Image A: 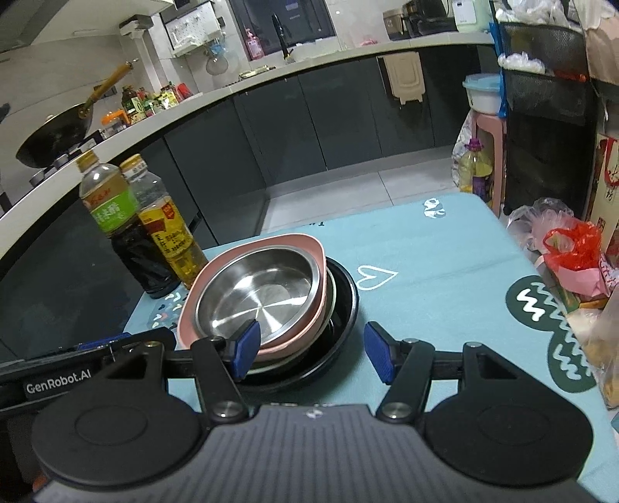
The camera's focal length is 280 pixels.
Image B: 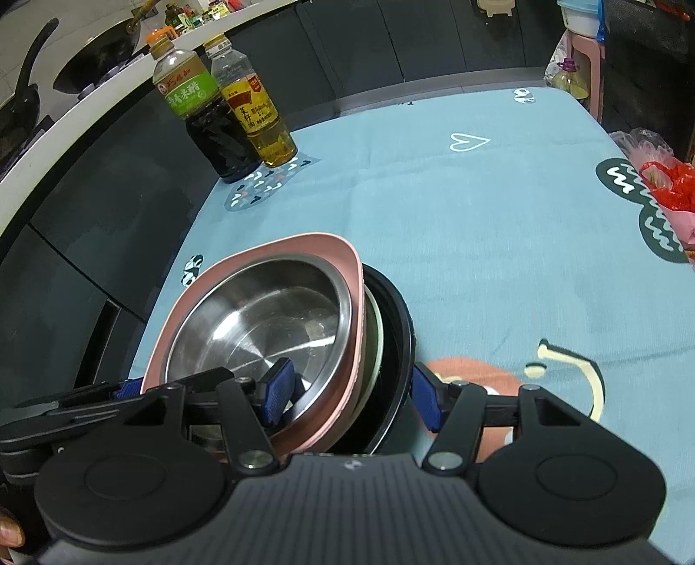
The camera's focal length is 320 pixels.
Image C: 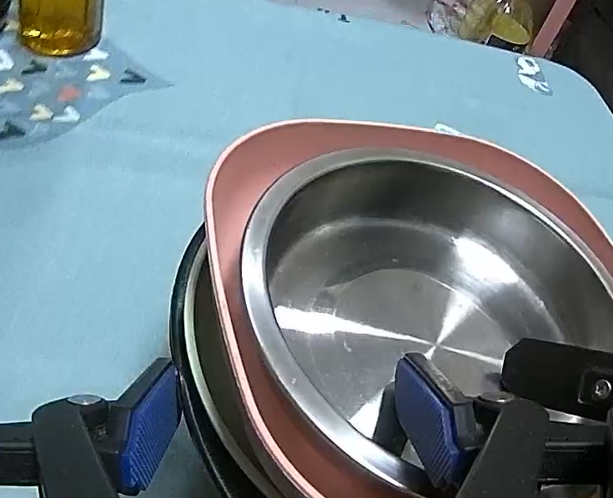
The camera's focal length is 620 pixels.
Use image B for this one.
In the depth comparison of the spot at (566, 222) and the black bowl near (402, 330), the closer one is the black bowl near (402, 330).
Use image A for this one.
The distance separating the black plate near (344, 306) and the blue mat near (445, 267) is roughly 14.5 centimeters.
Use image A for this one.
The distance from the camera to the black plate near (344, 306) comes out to 25.4 centimeters.
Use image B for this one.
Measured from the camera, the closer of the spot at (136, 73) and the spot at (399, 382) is the spot at (399, 382).
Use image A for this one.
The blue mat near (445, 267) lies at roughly 31.4 centimeters from the camera.
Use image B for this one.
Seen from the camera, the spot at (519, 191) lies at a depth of 27.4 centimeters.
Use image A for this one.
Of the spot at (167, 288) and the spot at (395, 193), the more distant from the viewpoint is the spot at (395, 193).
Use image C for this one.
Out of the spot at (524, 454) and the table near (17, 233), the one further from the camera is the table near (17, 233).
